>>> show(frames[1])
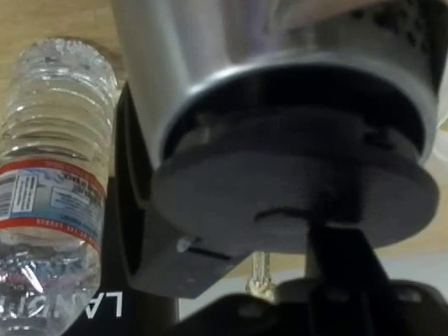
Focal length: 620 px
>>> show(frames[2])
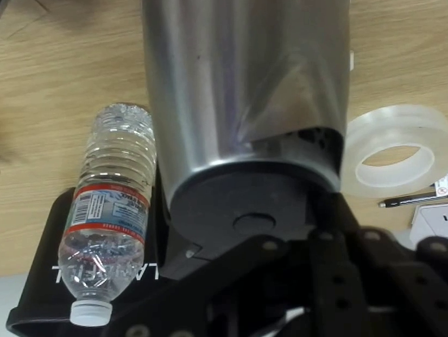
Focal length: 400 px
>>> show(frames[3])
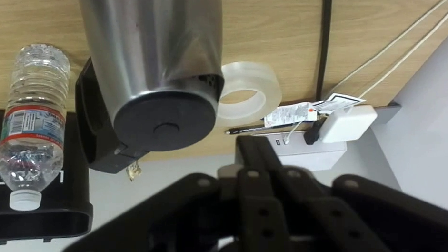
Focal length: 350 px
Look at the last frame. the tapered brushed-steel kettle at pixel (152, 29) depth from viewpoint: 0.257 meters
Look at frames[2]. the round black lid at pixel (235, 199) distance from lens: 0.179 meters
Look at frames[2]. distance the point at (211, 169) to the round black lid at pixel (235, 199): 0.019 meters
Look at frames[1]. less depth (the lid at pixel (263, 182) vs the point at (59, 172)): the lid at pixel (263, 182)
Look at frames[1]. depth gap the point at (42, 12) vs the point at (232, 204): 0.202 meters
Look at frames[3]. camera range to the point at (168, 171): 0.767 meters
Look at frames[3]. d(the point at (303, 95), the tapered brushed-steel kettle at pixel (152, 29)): 0.415 meters
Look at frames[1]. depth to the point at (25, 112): 0.352 meters
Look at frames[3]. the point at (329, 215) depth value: 0.100 meters
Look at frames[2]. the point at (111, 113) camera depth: 0.396 meters
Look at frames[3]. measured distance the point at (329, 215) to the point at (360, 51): 0.507 meters
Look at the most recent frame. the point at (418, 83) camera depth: 0.675 meters
